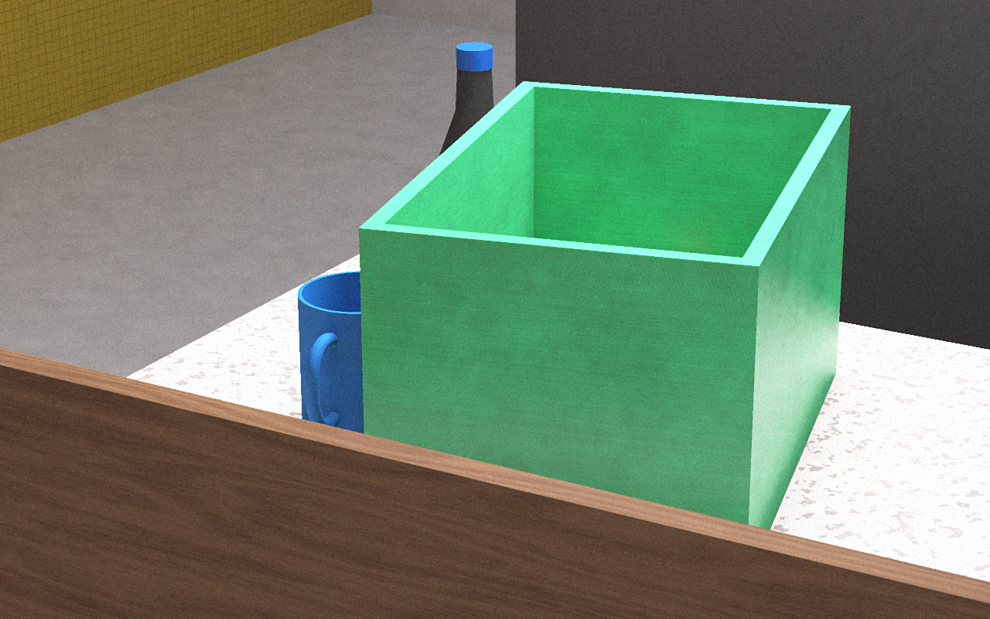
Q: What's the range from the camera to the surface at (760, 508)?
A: 148 cm
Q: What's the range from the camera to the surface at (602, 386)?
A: 143 cm
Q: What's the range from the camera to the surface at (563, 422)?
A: 145 cm
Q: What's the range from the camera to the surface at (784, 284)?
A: 148 cm
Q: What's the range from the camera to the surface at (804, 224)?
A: 154 cm
